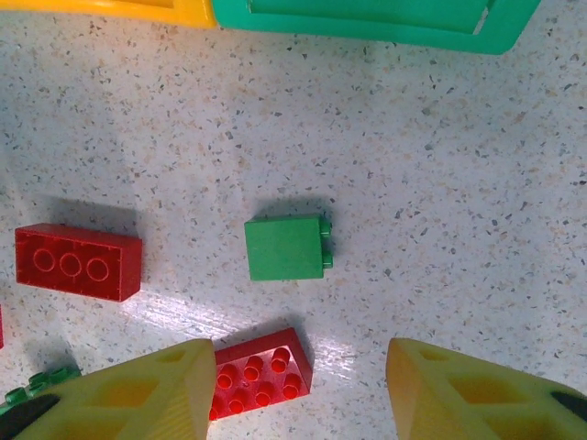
Putting the green brick at (284, 245) and the red lego at (74, 260) in a lunchbox without changing their sideways order in the image, on which side does the red lego at (74, 260) end up: right or left?
left
Because of the red lego at (74, 260), which side of the frame is the safe lane, left or right?
right
